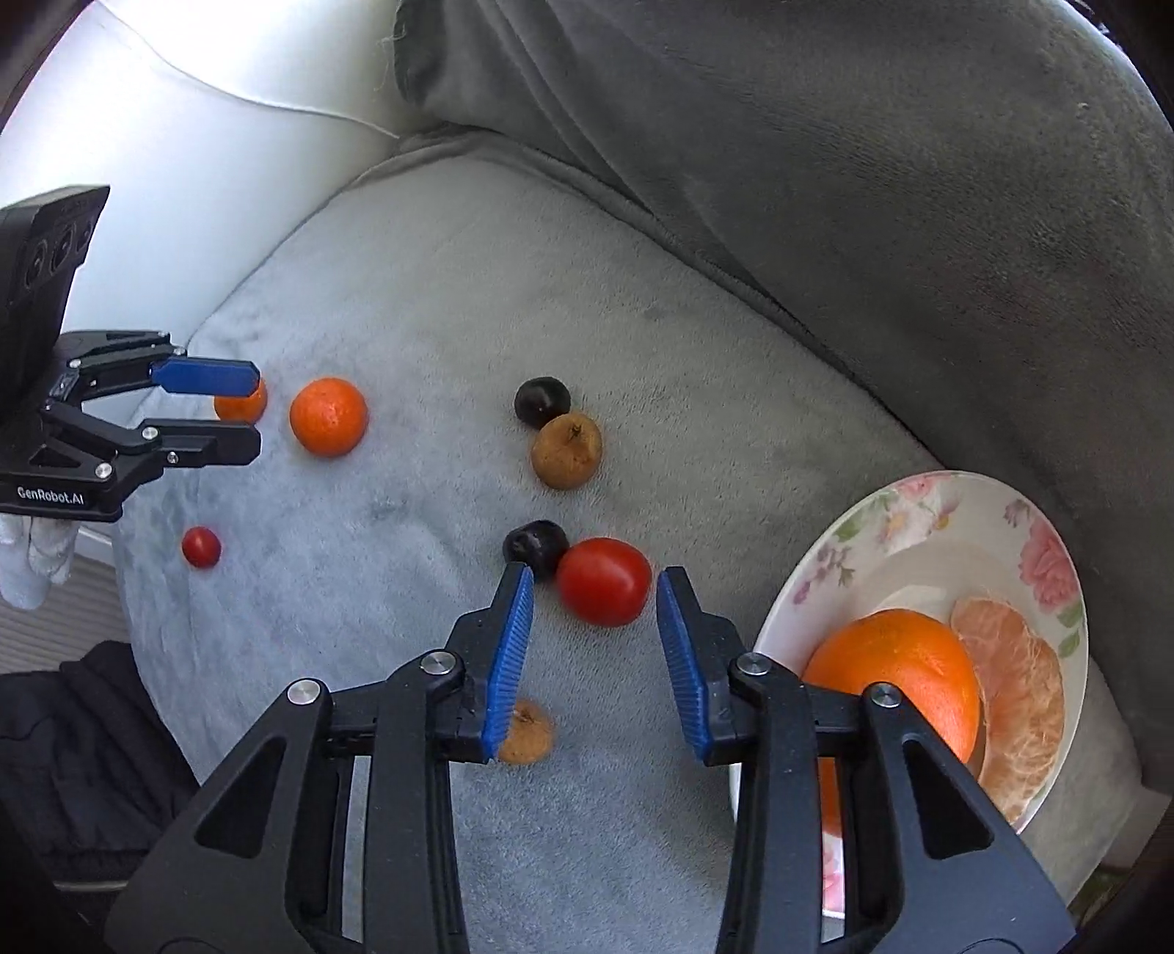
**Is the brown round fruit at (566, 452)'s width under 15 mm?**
no

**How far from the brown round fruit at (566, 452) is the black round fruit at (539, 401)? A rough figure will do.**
28 mm

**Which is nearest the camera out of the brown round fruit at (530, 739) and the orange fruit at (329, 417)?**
the brown round fruit

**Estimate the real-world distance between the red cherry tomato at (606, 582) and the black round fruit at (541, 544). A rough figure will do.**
28 mm

